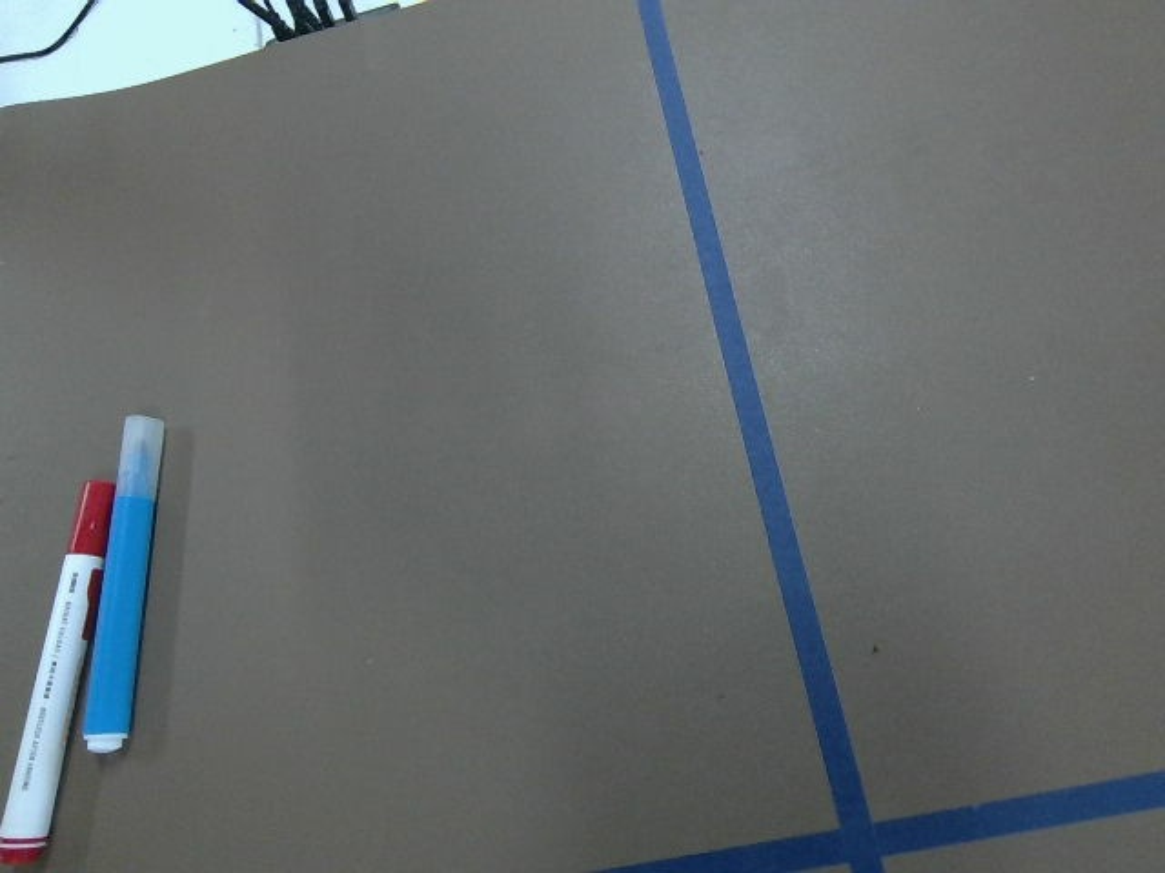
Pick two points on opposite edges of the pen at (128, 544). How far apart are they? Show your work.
Real span ≈ 13.3 cm
Edges: (104, 751), (143, 417)
Span in pixels = sqrt((143 - 104)^2 + (751 - 417)^2) = 336 px
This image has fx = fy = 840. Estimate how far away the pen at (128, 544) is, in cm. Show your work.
Distance = focal length * real span / span in pixels = 840 * 13.3 / 336 = 33.2 cm
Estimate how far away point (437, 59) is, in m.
0.41
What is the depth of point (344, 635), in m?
0.32
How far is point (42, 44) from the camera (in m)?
0.62
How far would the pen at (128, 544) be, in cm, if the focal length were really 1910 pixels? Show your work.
Distance = focal length * real span / span in pixels = 1910 * 13.3 / 336 = 75.6 cm
